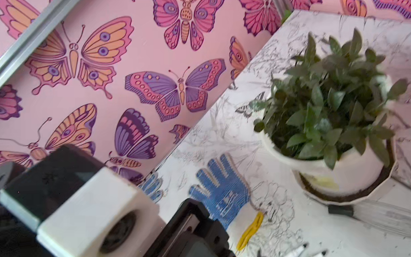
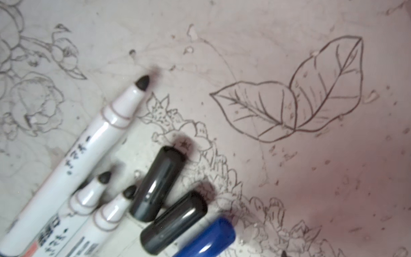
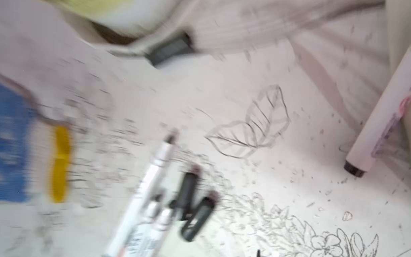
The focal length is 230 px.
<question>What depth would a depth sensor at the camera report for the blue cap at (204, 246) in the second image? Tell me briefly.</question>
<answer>Looks like 10.8 cm.</answer>
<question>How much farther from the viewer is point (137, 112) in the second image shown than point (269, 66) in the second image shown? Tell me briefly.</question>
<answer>Approximately 2.0 cm.</answer>
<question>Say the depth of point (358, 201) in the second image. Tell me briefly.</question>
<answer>Looks like 9.3 cm.</answer>
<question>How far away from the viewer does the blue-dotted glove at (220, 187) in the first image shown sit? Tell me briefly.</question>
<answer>It's roughly 49.4 cm from the lens.</answer>
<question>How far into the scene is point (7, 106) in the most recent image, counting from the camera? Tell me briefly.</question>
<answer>It's about 28.3 cm away.</answer>
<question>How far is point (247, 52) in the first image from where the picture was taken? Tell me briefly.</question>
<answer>Somewhere near 75.2 cm.</answer>
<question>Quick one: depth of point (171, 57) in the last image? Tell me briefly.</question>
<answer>Estimated at 18.6 cm.</answer>
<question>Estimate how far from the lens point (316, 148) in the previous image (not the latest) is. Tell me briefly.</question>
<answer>Roughly 9.5 cm from the viewpoint.</answer>
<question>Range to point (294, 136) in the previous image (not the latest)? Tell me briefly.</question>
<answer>Maybe 9.7 cm.</answer>
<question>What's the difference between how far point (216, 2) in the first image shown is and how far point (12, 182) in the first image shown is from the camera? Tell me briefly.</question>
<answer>Looks like 56.2 cm.</answer>
